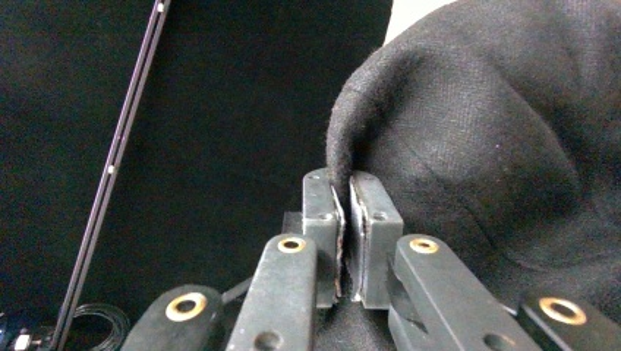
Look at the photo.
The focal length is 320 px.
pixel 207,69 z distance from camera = 1115 mm
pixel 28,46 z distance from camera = 916 mm
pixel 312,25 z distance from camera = 1200 mm
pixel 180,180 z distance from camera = 1193 mm
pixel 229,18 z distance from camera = 1093 mm
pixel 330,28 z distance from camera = 1226 mm
